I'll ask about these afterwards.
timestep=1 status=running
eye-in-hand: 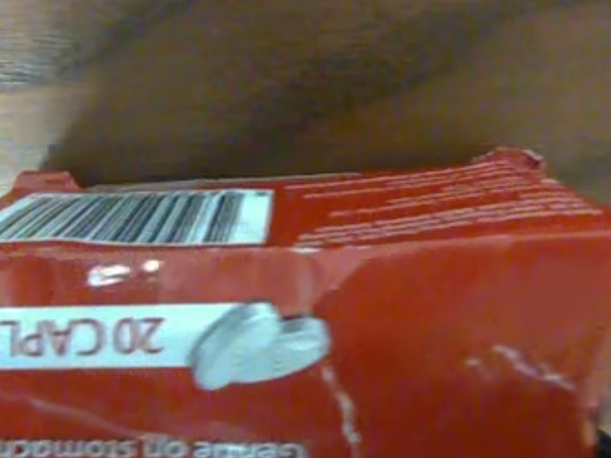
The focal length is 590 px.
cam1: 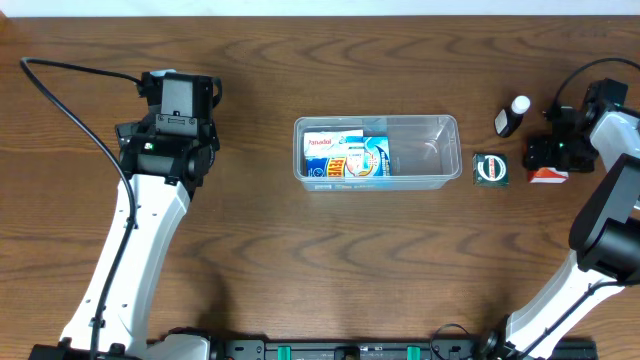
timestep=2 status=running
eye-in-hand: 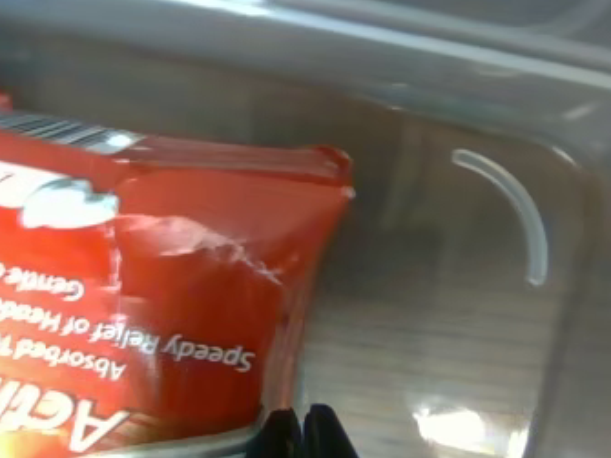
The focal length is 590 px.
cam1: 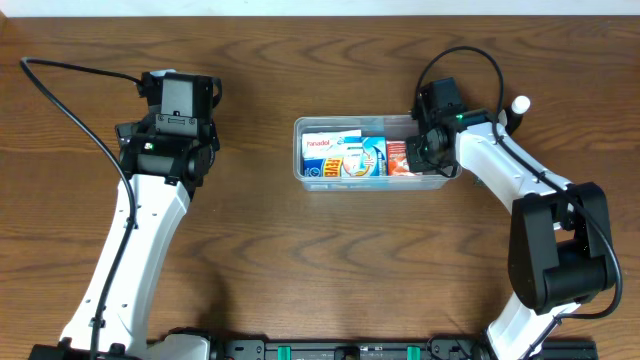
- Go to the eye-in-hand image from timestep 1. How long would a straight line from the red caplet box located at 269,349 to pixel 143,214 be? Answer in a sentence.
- Measured in 3D, the distance from the red caplet box located at 269,349 to pixel 143,214 is 22 millimeters.
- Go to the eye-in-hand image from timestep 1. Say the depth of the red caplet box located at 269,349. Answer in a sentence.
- The red caplet box located at 269,349 lies at roughly 58 millimeters from the camera.
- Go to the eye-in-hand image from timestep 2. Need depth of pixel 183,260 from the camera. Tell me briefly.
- Pixel 183,260 sits 83 millimeters from the camera.
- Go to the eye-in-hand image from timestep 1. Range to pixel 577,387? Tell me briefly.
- The z-distance from the camera to pixel 577,387 is 60 millimeters.
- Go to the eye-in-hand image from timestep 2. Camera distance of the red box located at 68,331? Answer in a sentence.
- In camera coordinates, the red box located at 68,331 has a depth of 84 millimeters.
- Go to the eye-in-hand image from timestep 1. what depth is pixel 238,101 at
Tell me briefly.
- The range from the camera to pixel 238,101 is 80 millimeters.
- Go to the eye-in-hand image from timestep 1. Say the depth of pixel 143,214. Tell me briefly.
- The z-distance from the camera to pixel 143,214 is 67 millimeters.
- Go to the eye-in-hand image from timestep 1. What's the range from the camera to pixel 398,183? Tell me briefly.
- The distance between the lens and pixel 398,183 is 76 millimeters.
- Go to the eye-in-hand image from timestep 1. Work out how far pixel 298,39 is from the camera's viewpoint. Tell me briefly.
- The distance from the camera to pixel 298,39 is 78 millimeters.
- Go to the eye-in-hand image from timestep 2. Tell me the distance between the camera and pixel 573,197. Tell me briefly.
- The distance between the lens and pixel 573,197 is 117 millimeters.
